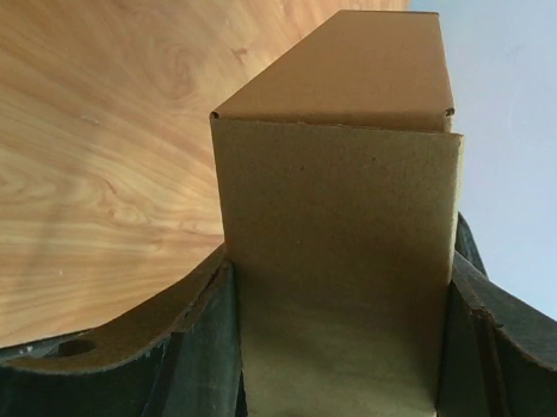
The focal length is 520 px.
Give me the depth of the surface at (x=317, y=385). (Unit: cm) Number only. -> 13.0
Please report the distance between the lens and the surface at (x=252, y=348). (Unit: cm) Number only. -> 13.0
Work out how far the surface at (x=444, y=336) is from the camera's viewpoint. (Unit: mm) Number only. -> 109
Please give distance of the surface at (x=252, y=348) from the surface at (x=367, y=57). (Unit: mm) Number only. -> 81
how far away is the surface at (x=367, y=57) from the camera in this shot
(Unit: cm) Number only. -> 13.6
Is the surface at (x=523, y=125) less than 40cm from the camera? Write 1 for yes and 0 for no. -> 0
